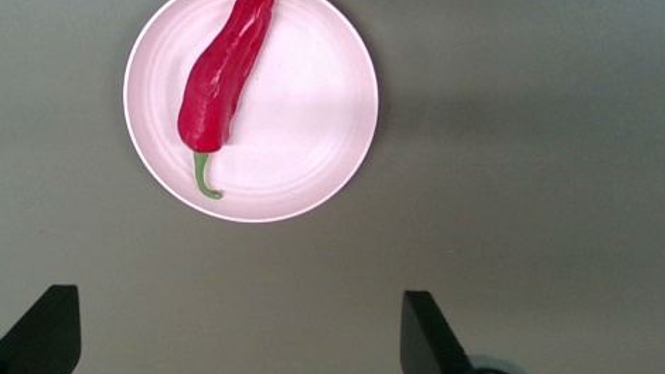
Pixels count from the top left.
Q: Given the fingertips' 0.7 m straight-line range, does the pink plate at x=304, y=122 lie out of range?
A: no
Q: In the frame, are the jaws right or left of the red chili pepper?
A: right
